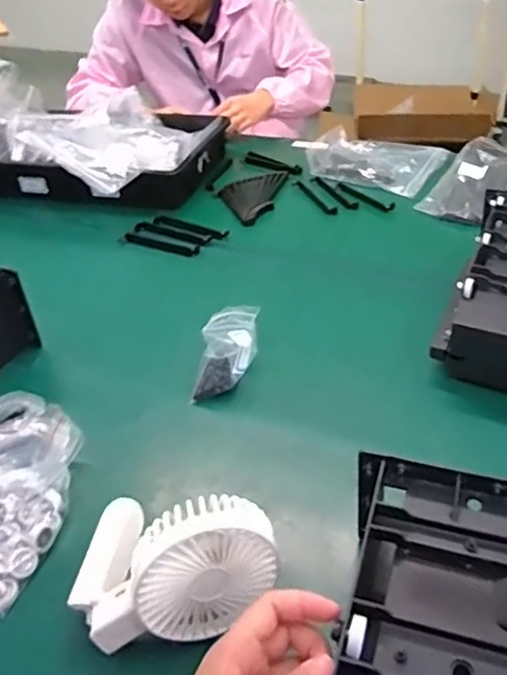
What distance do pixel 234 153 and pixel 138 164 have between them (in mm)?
325

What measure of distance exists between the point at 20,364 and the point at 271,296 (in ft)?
1.11

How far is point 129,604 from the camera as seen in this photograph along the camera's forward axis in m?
0.49

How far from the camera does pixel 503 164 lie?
1.09m

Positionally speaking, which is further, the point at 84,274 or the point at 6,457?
the point at 84,274

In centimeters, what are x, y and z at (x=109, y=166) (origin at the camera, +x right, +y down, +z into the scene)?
(-24.4, -30.4, 105.3)

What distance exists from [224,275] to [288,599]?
59.7cm

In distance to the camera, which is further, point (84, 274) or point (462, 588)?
point (84, 274)

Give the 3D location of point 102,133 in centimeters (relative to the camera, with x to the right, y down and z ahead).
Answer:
(-29.0, -40.9, 118.3)

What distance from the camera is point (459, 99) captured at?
101.82 inches

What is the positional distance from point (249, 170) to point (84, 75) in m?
0.67

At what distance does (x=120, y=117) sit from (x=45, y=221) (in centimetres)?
31.3

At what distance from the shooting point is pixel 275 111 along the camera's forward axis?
56.94 inches

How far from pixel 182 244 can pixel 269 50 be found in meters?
0.86

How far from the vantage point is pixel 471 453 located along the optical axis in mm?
608

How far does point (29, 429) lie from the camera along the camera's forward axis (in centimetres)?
67.8

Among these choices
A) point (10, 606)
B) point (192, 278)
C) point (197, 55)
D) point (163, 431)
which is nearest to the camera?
point (10, 606)

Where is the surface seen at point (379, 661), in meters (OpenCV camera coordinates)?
(0.079, 0.188, 0.393)

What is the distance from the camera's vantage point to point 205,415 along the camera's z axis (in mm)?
709

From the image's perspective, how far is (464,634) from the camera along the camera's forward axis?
400 millimetres

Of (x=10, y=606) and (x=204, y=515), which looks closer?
(x=204, y=515)

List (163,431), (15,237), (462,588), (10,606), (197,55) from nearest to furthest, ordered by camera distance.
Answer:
(462,588) → (10,606) → (163,431) → (15,237) → (197,55)

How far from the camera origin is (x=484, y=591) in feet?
1.37
